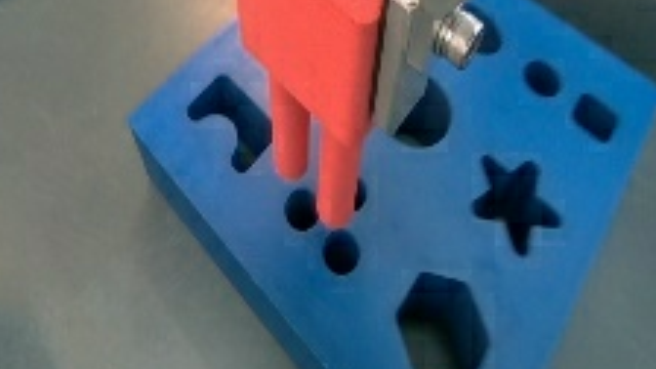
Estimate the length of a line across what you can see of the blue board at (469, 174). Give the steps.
Physical span ~ 24.6 cm
Endpoints: (273, 329), (616, 58)
Apparent span = sqrt((616 - 273)**2 + (329 - 58)**2) = 437 px
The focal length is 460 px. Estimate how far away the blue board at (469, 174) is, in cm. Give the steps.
Distance = focal length * physical span / apparent span = 460 * 24.6 / 437 = 25.9 cm
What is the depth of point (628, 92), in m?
0.276
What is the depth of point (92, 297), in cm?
27.4
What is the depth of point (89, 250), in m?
0.287
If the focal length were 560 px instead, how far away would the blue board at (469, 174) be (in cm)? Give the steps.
Distance = focal length * physical span / apparent span = 560 * 24.6 / 437 = 31.5 cm
